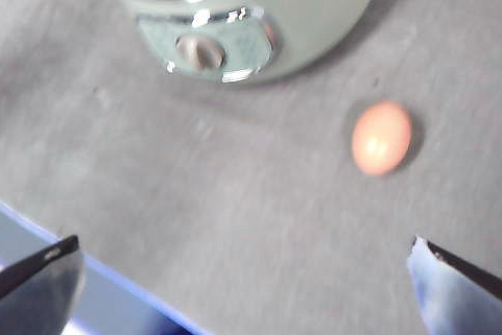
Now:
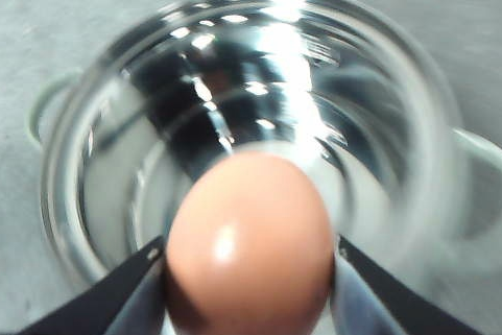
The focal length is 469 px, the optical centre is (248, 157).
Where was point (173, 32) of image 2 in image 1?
out of view
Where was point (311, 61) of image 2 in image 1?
out of view
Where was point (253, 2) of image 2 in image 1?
out of view
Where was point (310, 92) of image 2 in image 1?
out of view
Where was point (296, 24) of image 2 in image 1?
out of view
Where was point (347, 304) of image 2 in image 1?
on the gripper
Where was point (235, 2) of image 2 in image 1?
out of view
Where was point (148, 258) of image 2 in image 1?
on the gripper
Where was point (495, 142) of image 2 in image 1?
out of view
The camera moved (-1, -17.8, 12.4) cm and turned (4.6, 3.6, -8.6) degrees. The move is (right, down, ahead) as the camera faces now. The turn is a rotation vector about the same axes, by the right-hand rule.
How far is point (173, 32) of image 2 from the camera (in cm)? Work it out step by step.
Match in image 1: out of view, so can't triangulate
Depth: about 32.8 cm
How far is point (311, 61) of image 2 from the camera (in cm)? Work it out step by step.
Match in image 1: out of view, so can't triangulate
Depth: about 32.0 cm
